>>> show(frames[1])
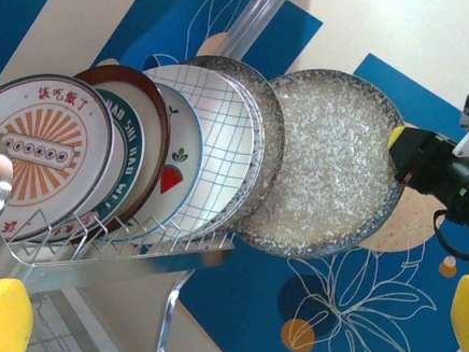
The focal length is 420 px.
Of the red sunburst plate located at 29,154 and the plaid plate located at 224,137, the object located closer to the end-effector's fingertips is the red sunburst plate.
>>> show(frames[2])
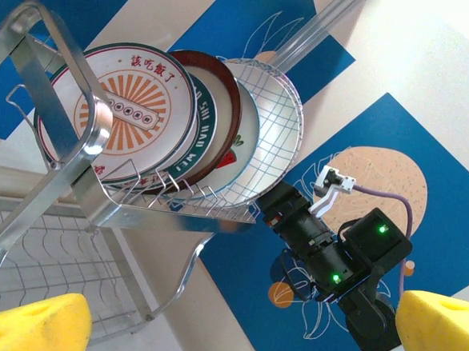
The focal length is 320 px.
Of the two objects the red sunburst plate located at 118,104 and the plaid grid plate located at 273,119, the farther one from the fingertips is the plaid grid plate.
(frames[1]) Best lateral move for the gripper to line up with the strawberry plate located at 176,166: left.
